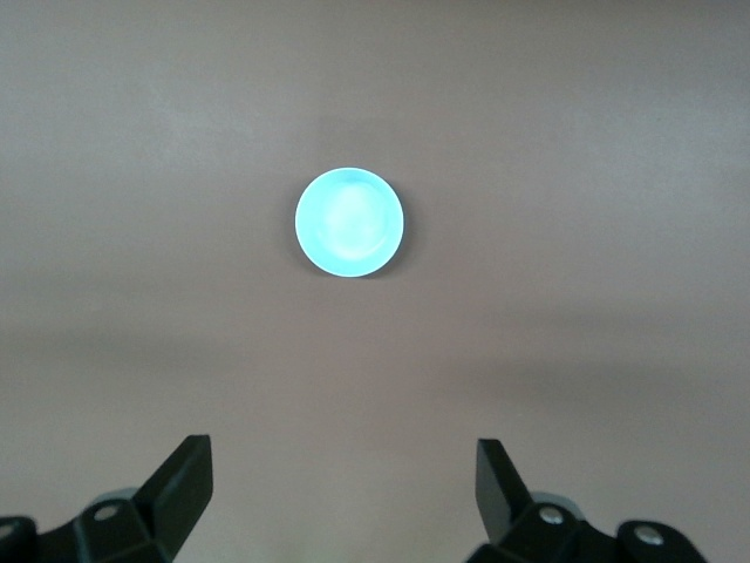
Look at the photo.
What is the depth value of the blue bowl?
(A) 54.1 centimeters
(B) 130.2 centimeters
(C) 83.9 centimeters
A
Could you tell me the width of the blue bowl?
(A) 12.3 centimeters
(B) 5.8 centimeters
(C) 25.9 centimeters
A
